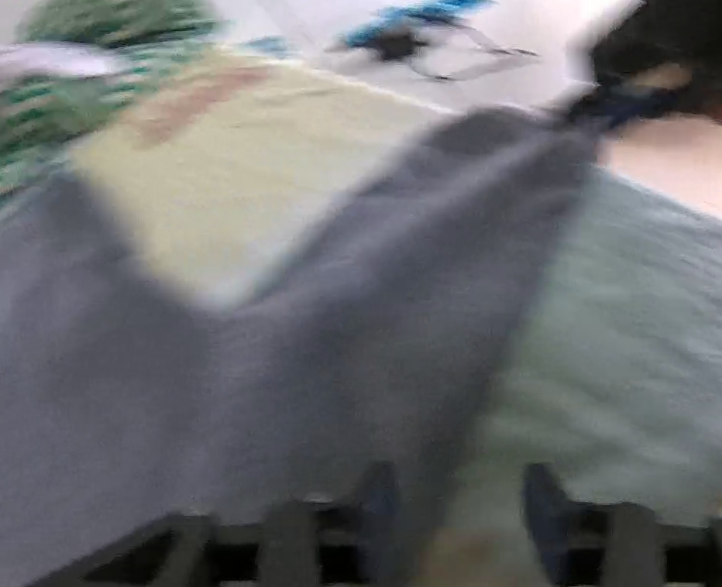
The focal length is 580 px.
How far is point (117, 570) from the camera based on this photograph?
79 mm

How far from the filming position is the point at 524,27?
33.31 inches

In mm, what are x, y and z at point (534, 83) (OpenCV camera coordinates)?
(215, -277, 696)

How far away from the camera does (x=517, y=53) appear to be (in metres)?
0.77

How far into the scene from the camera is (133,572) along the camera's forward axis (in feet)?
0.27

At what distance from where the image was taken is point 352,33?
842 millimetres

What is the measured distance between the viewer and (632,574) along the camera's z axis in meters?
0.07

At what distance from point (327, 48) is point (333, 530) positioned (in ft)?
2.64

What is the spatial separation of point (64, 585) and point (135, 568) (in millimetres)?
15

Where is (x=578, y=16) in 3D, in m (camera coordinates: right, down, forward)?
(0.356, -0.493, 0.881)

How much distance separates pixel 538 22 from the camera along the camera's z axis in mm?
861

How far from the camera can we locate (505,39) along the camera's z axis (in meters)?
0.81

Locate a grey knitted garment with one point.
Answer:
(320, 316)

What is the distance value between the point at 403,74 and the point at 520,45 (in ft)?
0.67
